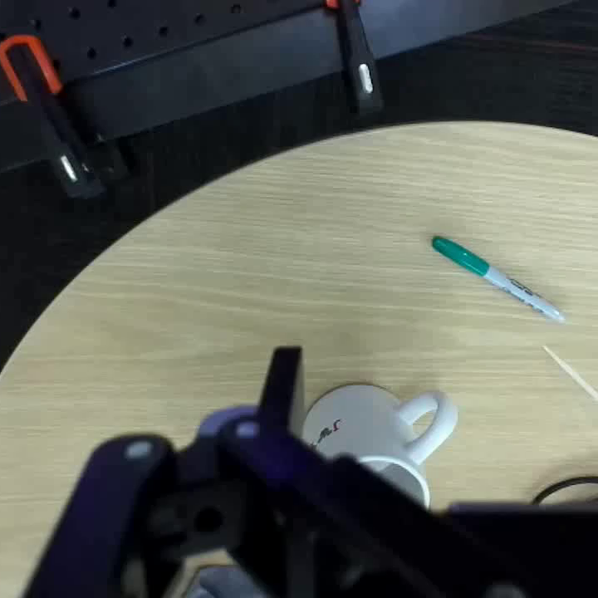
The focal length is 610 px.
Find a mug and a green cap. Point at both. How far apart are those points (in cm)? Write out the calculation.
Mug: pixel (359, 422), depth ~ 47.1 cm
Green cap: pixel (448, 247), depth ~ 49.4 cm
Gap in the image plane ~ 15.5 cm
Depth gap = 49.4 - 47.1 = 2.3 cm
Distance = sqrt(gap in the image plane**2 + depth gap**2) = sqrt(15.5**2 + 2.3**2) = 15.7 cm
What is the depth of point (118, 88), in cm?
44.7
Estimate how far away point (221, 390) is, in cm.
52.8
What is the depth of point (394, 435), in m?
0.465
